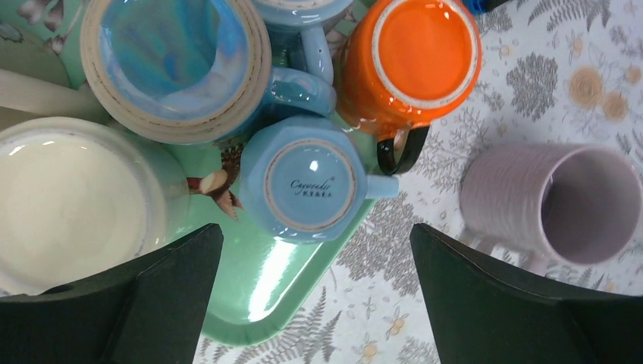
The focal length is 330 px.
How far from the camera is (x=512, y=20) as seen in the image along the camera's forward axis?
0.302 m

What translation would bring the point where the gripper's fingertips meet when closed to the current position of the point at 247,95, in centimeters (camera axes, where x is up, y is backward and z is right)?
(6.1, -0.4, -3.3)

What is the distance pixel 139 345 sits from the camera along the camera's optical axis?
0.266 ft

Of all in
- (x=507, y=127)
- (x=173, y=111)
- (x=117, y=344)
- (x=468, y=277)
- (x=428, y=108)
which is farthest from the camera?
(x=507, y=127)

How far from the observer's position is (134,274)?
8.6 cm

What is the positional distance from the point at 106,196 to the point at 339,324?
0.216 meters

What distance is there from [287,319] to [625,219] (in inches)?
10.68

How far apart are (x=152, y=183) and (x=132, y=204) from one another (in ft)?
0.049

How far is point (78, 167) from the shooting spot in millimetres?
167

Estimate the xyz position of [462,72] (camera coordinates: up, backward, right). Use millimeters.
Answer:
(70, -201, 86)

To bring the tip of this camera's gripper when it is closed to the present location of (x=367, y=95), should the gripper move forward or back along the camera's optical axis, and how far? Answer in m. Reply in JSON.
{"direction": "forward", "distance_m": 0.055}

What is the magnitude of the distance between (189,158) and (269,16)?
13.1cm

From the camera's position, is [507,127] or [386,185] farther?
[507,127]

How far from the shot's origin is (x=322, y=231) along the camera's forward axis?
0.550ft

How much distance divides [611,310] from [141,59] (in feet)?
0.560

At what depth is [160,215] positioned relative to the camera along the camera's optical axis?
179mm

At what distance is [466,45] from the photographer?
0.654ft

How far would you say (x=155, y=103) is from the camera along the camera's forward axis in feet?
0.476

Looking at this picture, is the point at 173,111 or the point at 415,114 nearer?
the point at 173,111

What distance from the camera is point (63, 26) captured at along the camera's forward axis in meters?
0.234

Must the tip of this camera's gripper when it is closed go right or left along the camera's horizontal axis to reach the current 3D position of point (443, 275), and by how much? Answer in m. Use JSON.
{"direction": "right", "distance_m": 0.043}

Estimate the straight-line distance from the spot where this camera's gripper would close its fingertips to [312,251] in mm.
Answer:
137

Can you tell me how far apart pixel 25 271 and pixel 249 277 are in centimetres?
14.4

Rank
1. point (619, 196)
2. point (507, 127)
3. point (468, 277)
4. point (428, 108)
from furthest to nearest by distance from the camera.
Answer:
1. point (507, 127)
2. point (619, 196)
3. point (428, 108)
4. point (468, 277)

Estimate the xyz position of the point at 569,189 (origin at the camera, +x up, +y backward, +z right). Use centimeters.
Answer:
(-0.4, -29.0, 22.2)

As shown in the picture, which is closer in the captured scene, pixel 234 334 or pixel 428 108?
pixel 428 108

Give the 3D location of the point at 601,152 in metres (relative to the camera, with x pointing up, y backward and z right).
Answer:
(0.024, -0.231, 0.200)
